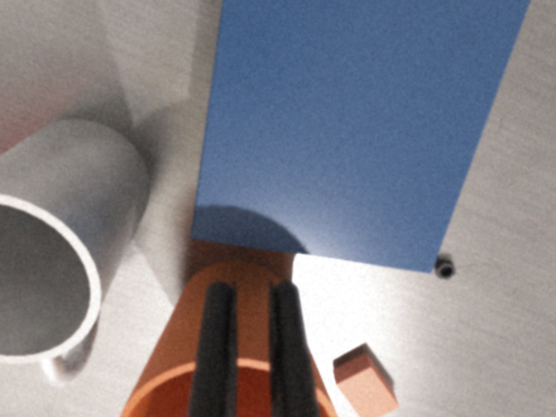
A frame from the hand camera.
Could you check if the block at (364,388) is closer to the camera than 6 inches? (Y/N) N.
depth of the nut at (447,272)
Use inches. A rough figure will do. 11
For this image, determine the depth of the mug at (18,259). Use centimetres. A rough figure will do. 22
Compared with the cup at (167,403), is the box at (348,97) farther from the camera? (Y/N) N.
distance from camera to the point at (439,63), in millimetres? 190
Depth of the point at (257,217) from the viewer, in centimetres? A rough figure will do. 21
